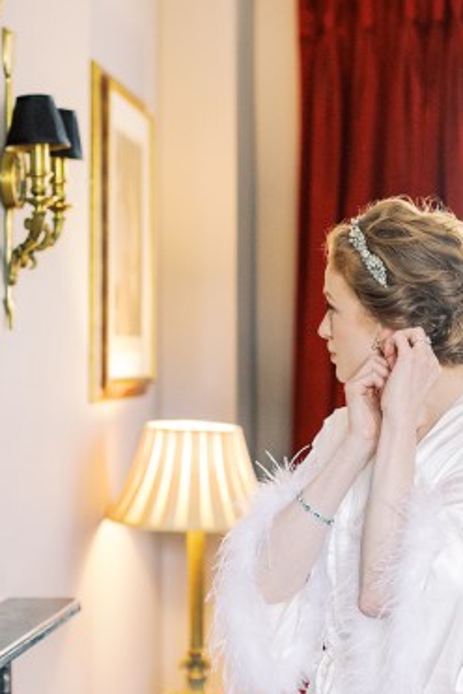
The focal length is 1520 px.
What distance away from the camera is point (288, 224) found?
4254 millimetres

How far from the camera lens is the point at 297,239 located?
413 centimetres

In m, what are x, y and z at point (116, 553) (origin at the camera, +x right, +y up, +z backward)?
(-0.27, -0.48, -3.55)

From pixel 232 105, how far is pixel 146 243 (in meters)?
0.50

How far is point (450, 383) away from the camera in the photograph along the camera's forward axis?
226cm

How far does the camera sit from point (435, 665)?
213 centimetres

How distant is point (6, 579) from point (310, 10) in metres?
2.12

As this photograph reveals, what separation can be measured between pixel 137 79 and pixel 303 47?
1.87 feet

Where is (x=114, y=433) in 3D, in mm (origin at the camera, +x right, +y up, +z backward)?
(-272, -202, -3538)

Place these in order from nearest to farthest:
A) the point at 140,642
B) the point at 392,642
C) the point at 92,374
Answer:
the point at 392,642, the point at 92,374, the point at 140,642

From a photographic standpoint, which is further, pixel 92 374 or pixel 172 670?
pixel 172 670

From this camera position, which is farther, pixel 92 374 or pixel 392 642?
pixel 92 374

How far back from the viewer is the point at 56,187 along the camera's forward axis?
104 inches

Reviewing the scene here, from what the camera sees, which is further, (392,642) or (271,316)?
(271,316)

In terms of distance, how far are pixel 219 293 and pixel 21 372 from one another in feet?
4.55

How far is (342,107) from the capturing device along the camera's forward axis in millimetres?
4138

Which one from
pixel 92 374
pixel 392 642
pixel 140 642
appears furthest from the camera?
pixel 140 642

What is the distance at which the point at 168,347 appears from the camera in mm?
4084

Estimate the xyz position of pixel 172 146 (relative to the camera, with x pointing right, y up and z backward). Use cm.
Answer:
(-16, 54, -410)

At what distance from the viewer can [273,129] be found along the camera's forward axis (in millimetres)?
4278

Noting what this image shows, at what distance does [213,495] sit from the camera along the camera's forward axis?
3.44 m

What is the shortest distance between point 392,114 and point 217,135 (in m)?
0.47

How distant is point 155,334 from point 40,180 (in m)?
1.49
